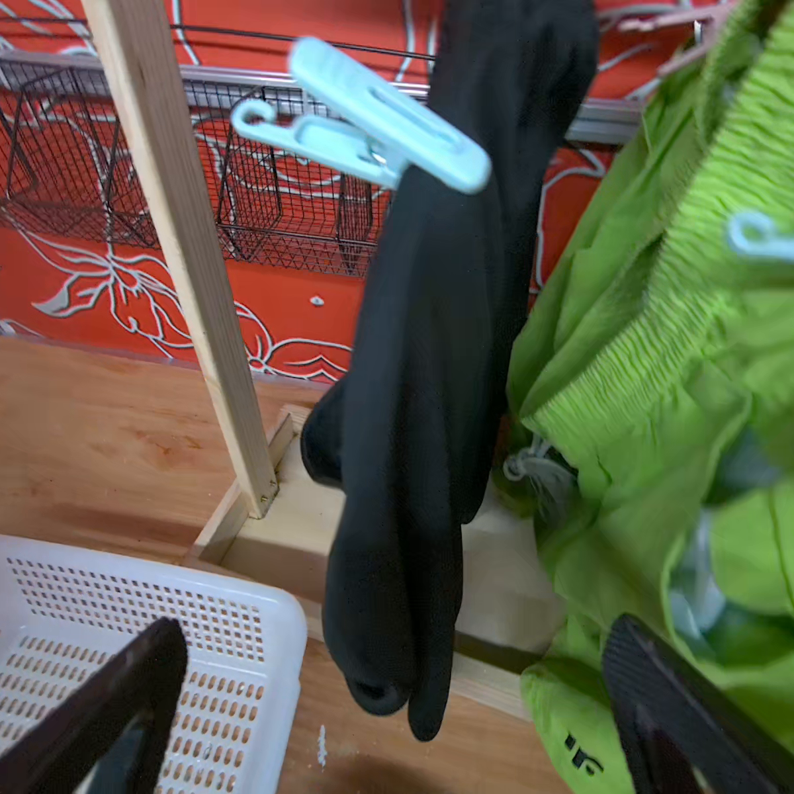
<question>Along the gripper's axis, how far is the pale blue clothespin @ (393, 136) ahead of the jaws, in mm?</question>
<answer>73 millimeters or so.</answer>
